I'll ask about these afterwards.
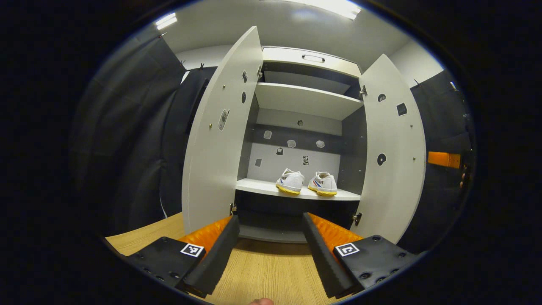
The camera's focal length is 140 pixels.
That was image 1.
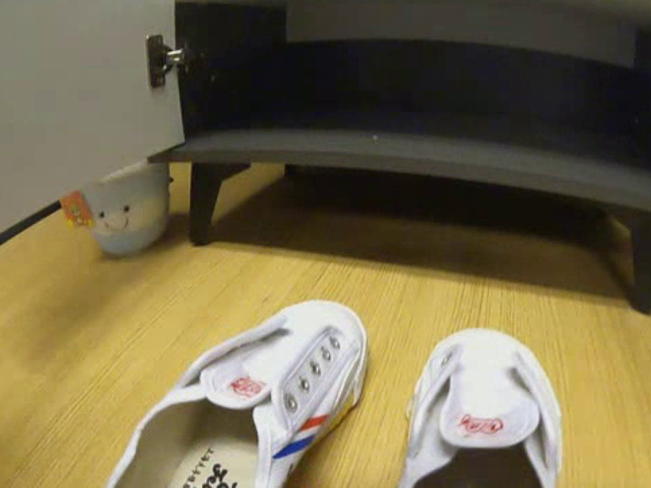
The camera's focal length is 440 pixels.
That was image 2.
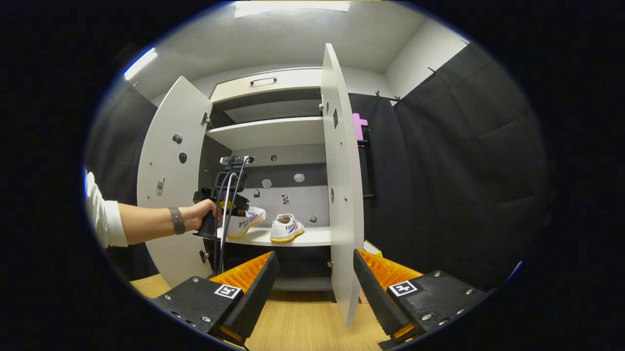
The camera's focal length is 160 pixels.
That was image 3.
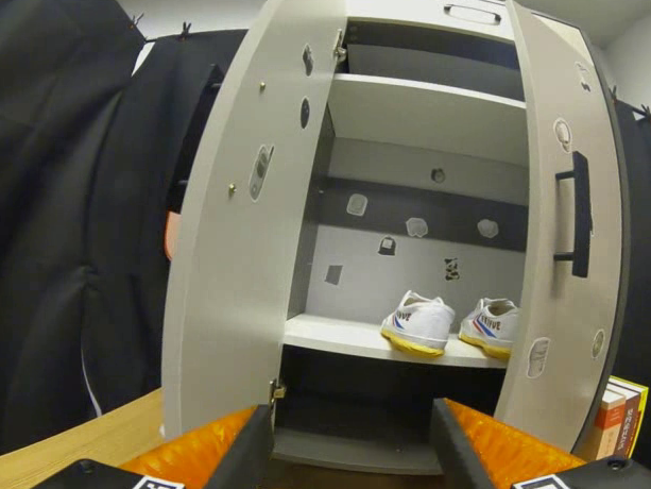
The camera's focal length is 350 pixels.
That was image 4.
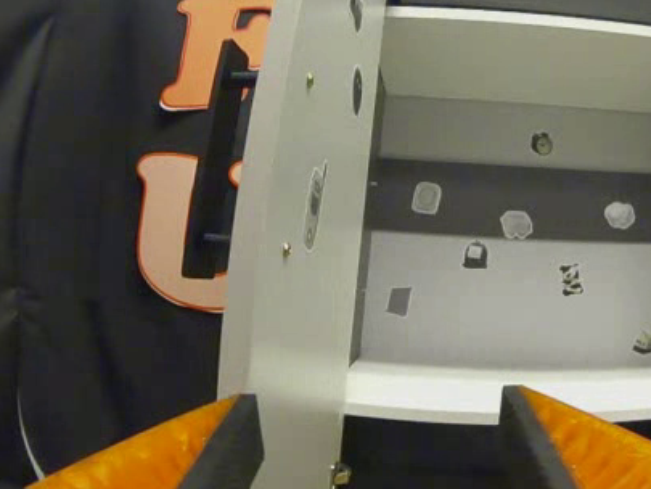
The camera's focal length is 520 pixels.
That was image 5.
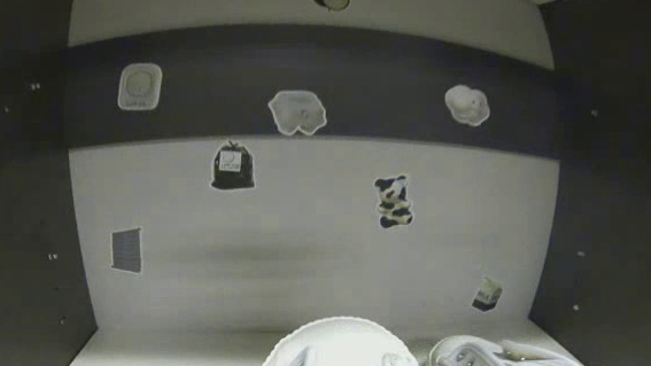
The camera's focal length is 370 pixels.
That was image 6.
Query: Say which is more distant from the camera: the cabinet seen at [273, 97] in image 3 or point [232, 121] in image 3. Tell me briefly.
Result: Point [232, 121] in image 3 is the more distant one.
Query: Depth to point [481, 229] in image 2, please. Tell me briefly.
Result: About 48.6 centimetres.
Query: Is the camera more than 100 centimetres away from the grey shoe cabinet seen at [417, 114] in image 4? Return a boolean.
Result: False
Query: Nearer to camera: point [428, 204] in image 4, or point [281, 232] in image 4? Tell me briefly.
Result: Looks like point [281, 232] in image 4.
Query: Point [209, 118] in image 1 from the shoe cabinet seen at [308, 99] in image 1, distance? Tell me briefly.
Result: About 52.0 centimetres apart.
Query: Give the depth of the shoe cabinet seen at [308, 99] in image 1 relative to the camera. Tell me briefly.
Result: Maybe 59.1 centimetres.
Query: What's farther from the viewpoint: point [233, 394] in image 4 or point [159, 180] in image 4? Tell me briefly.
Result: Point [159, 180] in image 4 is the farther one.
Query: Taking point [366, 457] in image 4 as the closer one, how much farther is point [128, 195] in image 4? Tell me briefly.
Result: Point [128, 195] in image 4 is 50.1 centimetres farther back.
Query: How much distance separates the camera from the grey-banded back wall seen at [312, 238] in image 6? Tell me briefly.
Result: 33.3 centimetres from the camera.
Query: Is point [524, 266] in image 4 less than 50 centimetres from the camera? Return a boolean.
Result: False
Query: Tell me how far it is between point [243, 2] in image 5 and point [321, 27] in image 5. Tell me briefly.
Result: Roughly 86.7 centimetres in a straight line.
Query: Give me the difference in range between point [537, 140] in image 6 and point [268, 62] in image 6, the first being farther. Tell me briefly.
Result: Roughly 5.4 centimetres farther from the camera.
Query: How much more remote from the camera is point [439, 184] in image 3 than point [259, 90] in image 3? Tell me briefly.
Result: 20.2 centimetres farther.
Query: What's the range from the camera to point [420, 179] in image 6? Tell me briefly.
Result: 34.5 centimetres or so.
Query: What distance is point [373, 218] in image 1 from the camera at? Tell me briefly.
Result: It's roughly 30.1 centimetres from the lens.
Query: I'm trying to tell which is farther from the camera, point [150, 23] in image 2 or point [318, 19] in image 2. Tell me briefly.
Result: It's point [318, 19] in image 2.
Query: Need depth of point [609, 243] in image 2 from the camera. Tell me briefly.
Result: Roughly 44.7 centimetres from the viewpoint.
